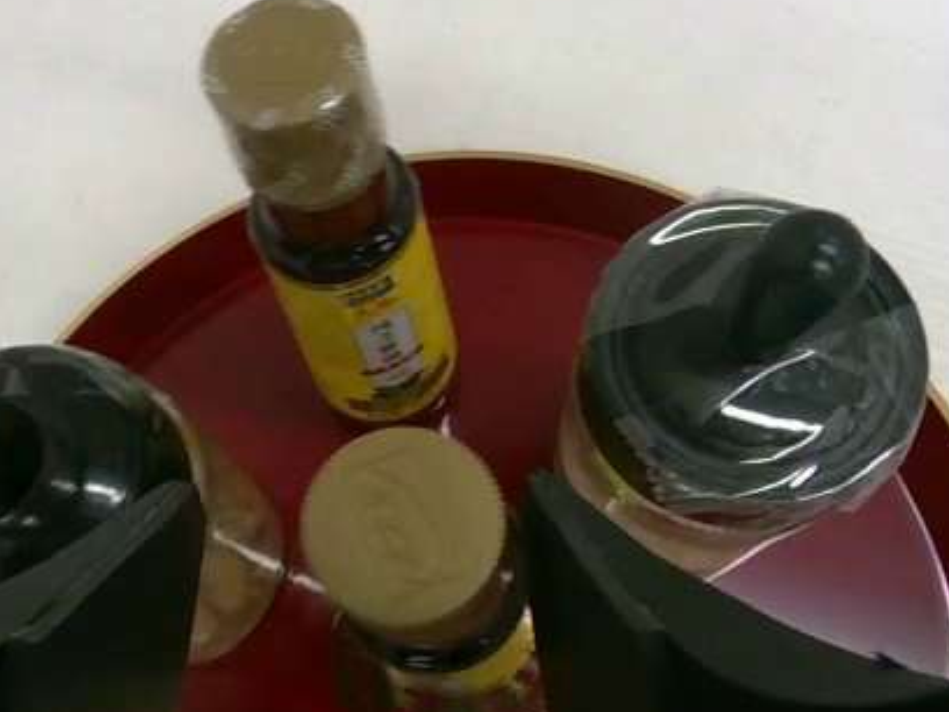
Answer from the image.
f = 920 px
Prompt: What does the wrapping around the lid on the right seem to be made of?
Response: It seems to be made of clear plastic.

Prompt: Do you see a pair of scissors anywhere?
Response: No, I don't.

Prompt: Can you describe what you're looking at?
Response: I see small bottles and containers with dark lids on a round red tray, which rests on a white surface, with my dark gripper fingers in the foreground.

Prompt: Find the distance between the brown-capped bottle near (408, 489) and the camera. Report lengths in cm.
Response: 13

